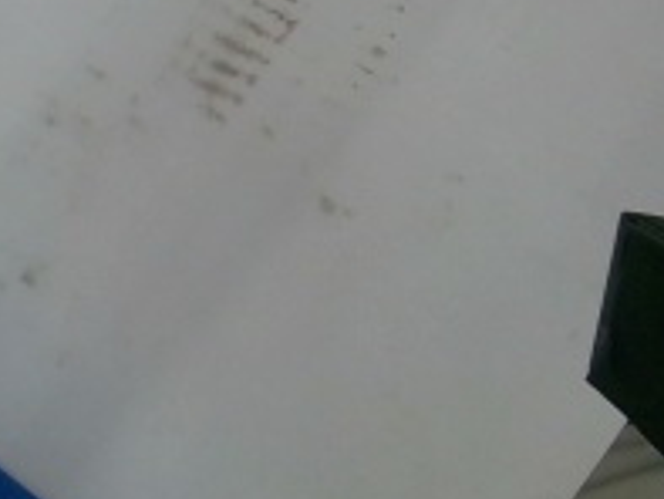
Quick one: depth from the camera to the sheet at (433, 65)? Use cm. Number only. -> 34.5
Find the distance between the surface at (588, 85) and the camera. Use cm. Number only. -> 35.1
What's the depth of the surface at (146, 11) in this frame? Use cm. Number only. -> 33.4
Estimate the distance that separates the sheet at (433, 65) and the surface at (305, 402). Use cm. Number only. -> 16.5
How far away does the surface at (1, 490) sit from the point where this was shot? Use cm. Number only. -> 31.1
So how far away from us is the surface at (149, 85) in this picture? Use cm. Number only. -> 33.4
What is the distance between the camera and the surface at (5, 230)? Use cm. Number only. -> 32.7
